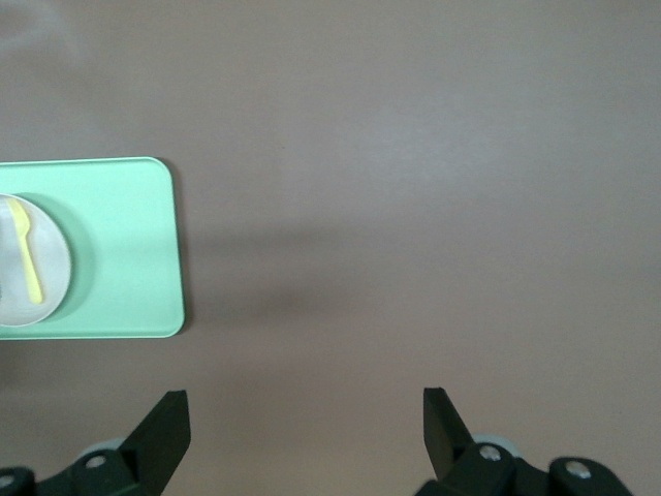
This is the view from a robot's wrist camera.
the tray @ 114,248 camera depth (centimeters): 59
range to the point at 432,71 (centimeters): 53
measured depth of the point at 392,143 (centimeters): 55
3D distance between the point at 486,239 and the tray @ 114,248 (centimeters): 54
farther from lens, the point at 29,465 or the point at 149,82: point at 29,465
